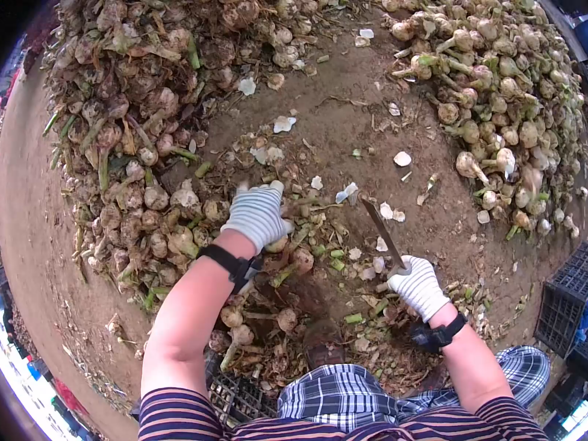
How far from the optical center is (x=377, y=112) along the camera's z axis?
1.364ft

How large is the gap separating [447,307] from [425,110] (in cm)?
41.4

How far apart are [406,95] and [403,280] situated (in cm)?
38.8

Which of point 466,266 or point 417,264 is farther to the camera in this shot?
point 466,266

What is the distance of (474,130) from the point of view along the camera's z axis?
36.1 centimetres

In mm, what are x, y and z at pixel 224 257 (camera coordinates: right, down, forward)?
(-91, 47, 285)

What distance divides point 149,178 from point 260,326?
417mm

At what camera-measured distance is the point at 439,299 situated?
0.916 feet

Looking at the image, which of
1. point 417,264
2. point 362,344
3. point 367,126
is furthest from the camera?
point 362,344

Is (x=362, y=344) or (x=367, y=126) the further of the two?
(x=362, y=344)

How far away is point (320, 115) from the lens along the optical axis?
0.420 metres

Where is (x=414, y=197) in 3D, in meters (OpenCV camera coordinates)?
(0.252, -0.049, 0.430)

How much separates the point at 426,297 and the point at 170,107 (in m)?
0.555

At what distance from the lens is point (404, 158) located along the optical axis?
16.02 inches

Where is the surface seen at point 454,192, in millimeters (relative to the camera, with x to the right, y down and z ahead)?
(366, -68, 424)

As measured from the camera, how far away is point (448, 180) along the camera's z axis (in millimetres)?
422

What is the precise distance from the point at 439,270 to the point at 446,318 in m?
0.227

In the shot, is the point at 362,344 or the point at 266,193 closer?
the point at 266,193

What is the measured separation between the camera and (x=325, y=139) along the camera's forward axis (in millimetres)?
429

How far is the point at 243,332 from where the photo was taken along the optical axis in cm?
46.0

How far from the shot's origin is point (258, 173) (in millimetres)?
443

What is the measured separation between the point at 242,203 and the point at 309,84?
293 millimetres

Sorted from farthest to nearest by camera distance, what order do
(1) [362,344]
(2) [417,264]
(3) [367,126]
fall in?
(1) [362,344]
(3) [367,126]
(2) [417,264]
